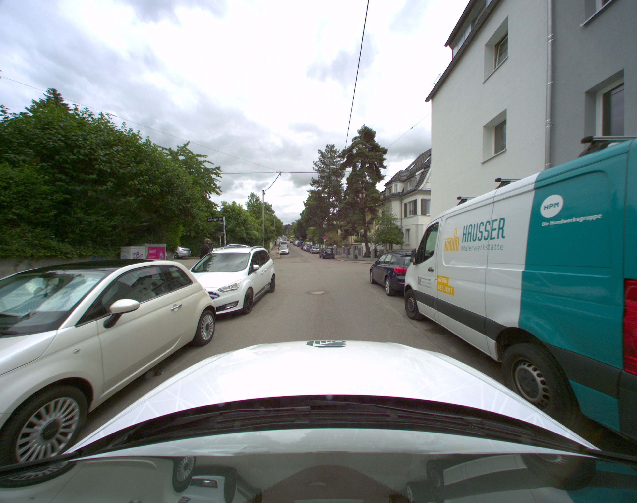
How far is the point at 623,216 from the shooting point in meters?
1.53

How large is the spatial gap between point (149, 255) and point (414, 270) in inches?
369

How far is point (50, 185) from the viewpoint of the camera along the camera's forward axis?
6.14 meters

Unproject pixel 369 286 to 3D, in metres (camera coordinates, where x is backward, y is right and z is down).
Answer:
(-10.05, 1.96, 1.50)

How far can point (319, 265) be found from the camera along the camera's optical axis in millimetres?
19872

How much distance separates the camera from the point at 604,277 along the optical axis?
160 centimetres

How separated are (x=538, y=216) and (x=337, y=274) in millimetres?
12050

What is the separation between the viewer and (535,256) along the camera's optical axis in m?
2.14

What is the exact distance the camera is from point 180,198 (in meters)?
9.23

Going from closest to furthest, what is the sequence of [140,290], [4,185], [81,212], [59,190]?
[140,290] → [4,185] → [59,190] → [81,212]

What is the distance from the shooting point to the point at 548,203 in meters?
2.07

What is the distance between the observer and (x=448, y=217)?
12.8ft

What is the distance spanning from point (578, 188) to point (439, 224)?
91.6 inches

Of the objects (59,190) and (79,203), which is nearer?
(59,190)

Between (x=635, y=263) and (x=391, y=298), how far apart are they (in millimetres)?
6322

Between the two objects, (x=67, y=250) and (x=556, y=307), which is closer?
(x=556, y=307)

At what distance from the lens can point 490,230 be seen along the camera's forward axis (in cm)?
278

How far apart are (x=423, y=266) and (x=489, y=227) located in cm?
198

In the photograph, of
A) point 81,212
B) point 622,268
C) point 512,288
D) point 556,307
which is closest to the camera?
point 622,268

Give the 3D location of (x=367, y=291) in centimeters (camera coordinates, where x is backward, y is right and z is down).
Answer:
(-880, 163, 152)

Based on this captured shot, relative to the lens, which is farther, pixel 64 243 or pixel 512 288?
pixel 64 243

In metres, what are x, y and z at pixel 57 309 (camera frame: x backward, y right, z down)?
(-2.21, -2.46, 0.55)

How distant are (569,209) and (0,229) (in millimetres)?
9600
